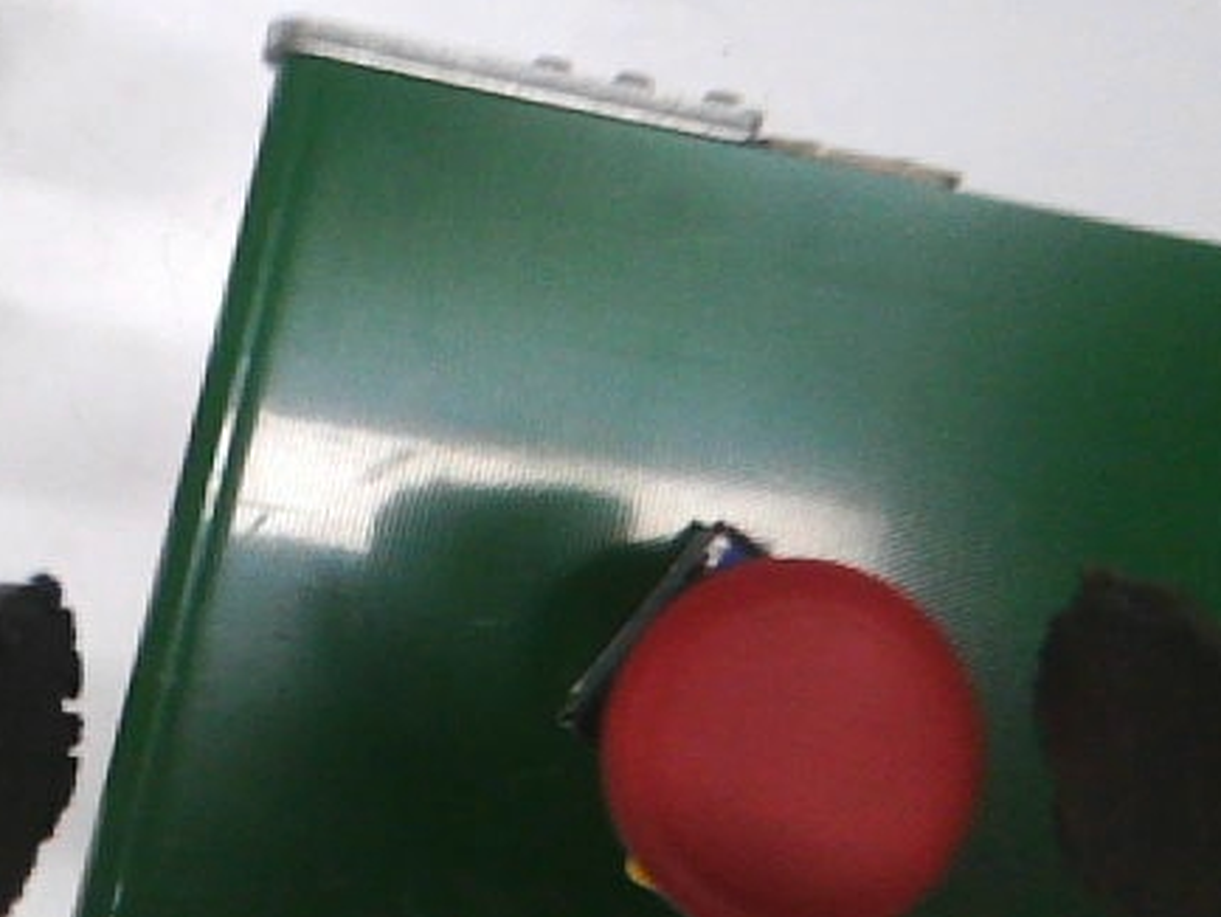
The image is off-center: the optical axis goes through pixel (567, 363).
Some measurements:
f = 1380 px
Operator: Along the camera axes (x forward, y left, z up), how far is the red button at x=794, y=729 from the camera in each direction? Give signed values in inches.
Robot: (5.7, -0.9, -1.5)
